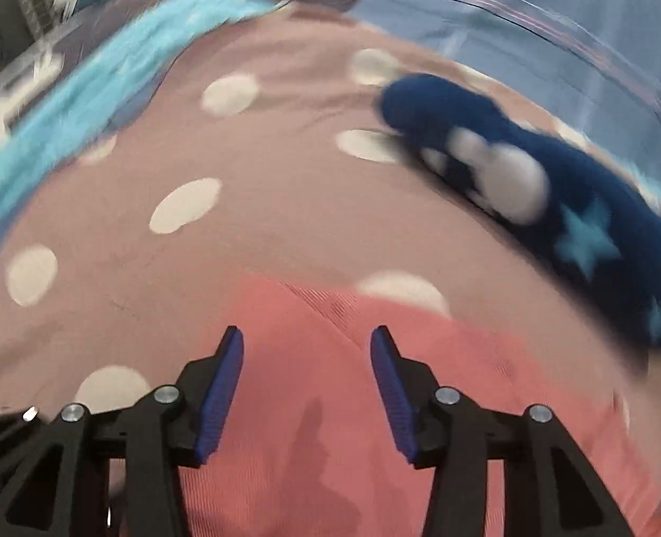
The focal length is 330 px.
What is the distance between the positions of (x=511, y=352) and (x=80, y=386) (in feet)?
0.979

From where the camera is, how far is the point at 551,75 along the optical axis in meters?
0.460

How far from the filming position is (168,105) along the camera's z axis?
331mm

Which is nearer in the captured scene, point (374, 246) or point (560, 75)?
point (374, 246)

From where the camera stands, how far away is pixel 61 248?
0.236 m

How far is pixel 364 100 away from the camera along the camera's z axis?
1.197 feet

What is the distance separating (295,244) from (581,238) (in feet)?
0.723

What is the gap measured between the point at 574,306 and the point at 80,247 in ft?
1.426

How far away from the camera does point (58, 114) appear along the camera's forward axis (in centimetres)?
30.1

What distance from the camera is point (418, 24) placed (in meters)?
0.533

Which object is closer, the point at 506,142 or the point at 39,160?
the point at 506,142

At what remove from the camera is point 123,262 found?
22.7 centimetres

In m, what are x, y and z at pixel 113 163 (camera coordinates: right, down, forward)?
(-0.240, -0.114, 0.291)

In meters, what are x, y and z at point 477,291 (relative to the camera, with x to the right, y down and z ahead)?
(0.103, 0.017, 0.213)

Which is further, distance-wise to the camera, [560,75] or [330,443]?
[560,75]

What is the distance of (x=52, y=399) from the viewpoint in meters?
0.162

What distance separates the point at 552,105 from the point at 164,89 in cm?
68.2

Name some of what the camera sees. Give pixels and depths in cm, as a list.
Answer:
- garment [305,471]: 15.8 cm
